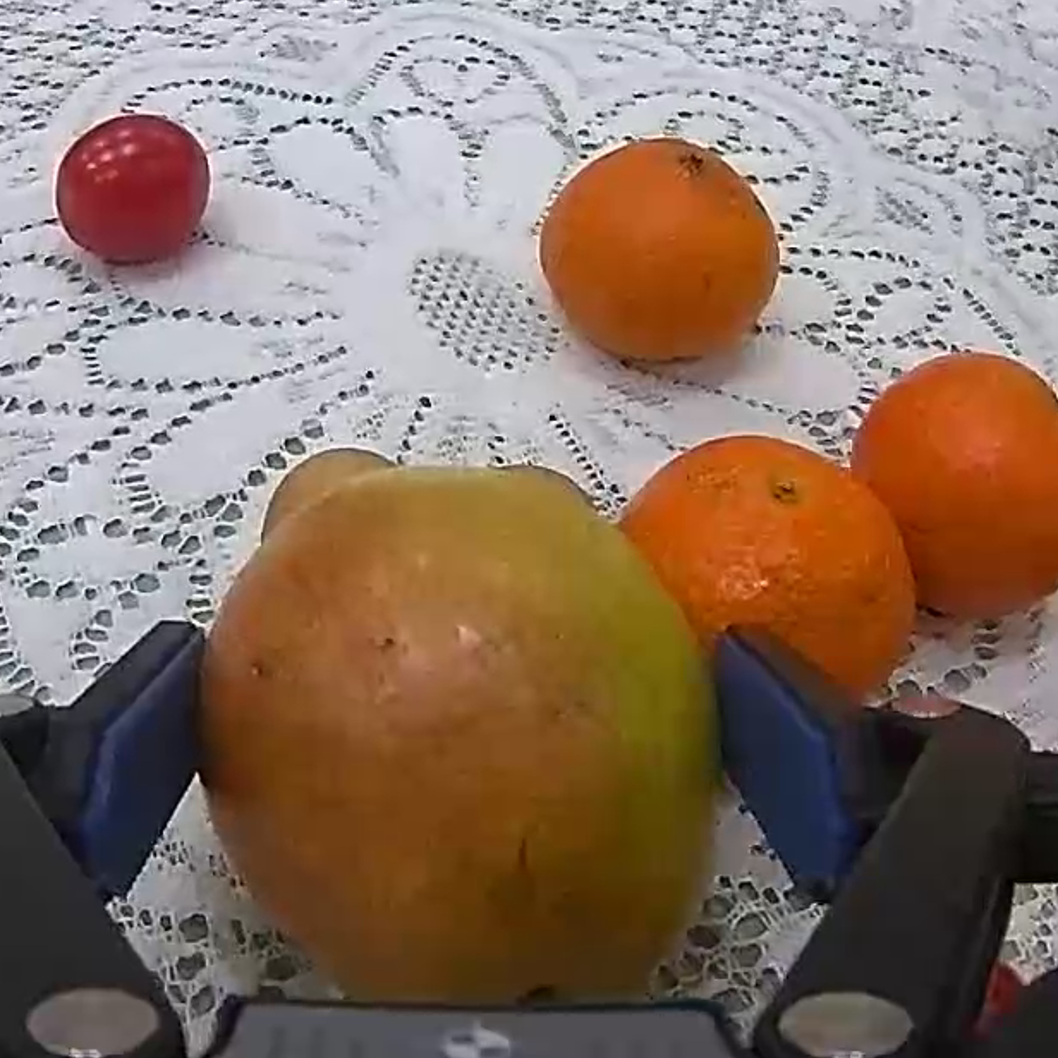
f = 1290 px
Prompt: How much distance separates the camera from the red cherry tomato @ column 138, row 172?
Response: 0.253 metres

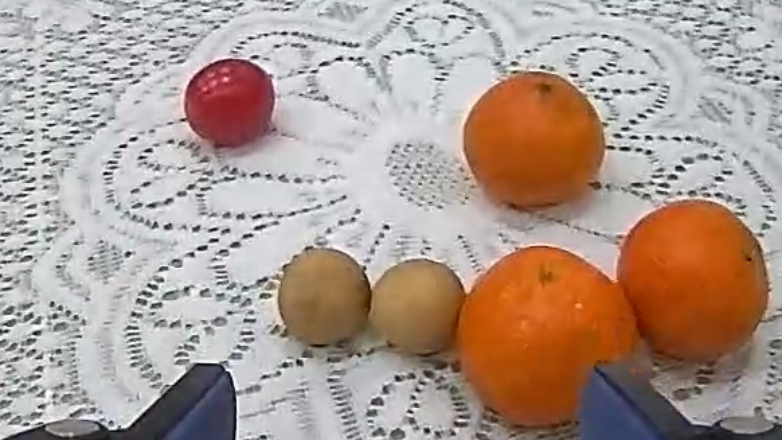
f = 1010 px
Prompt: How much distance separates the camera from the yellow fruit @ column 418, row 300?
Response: 0.266 metres

